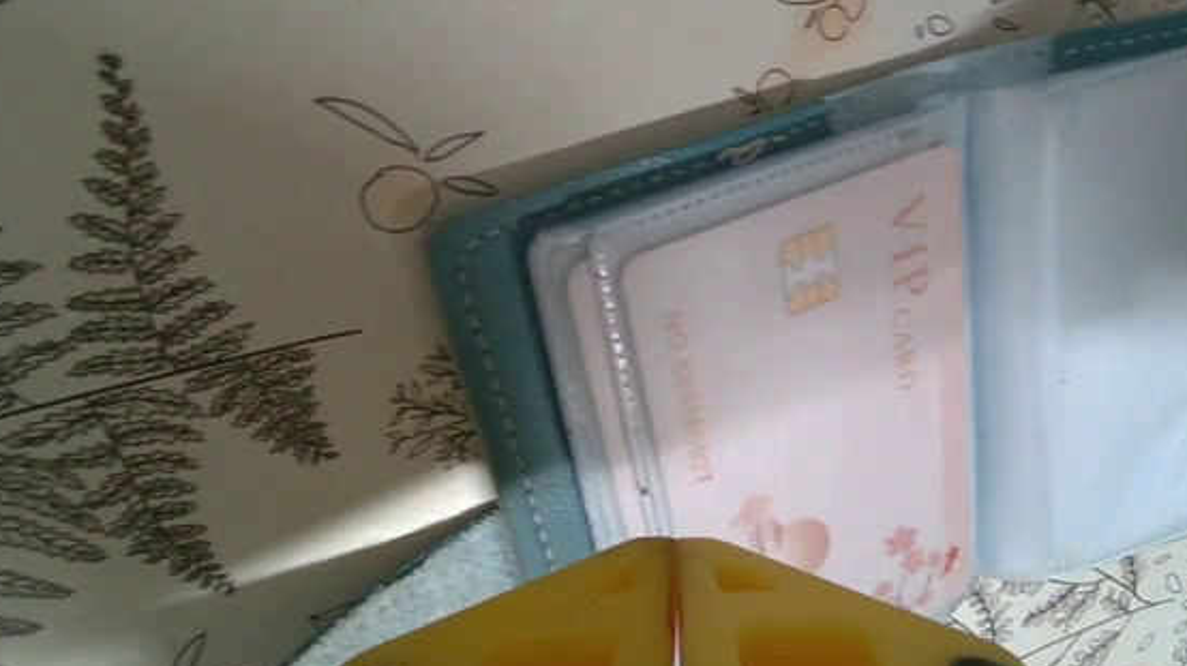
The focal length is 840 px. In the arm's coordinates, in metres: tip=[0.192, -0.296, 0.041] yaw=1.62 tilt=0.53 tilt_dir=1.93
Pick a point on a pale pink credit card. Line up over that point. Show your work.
Pale pink credit card: pixel (798, 330)
Going straight down, the gripper lands at: (601, 491)
Offset right in the image: about 0.030 m
Offset up in the image: about 0.018 m
Image right, in the arm's axes = (cos(yaw), sin(yaw)) = (cos(1.62), sin(1.62)) = (-0.049, 0.999)
Image up, in the arm's axes = (-sin(yaw), cos(yaw)) = (-0.999, -0.049)
Move = offset right * image right + offset up * image up = 0.030 * (-0.049, 0.999) + 0.018 * (-0.999, -0.049) = (-0.019, 0.029) m
Target = tip + move = (0.192, -0.296) + (-0.019, 0.029) = (0.173, -0.267) m
Distance to move = sqrt((-0.019)^2 + 0.029^2) = 0.035 m
Lined up before the move (within 0.02 m)? 0.035 >= 0.02, so no
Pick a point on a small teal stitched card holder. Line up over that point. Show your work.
Small teal stitched card holder: pixel (1132, 155)
Going straight down, the gripper lands at: (601, 491)
Offset right in the image: about 0.085 m
Offset up in the image: about 0.039 m
Image right, in the arm's axes = (cos(yaw), sin(yaw)) = (cos(1.62), sin(1.62)) = (-0.049, 0.999)
Image up, in the arm's axes = (-sin(yaw), cos(yaw)) = (-0.999, -0.049)
Move = offset right * image right + offset up * image up = 0.085 * (-0.049, 0.999) + 0.039 * (-0.999, -0.049) = (-0.043, 0.083) m
Target = tip + move = (0.192, -0.296) + (-0.043, 0.083) = (0.149, -0.213) m
Distance to move = sqrt((-0.043)^2 + 0.083^2) = 0.093 m
Lined up before the move (within 0.02 m)? 0.093 >= 0.02, so no
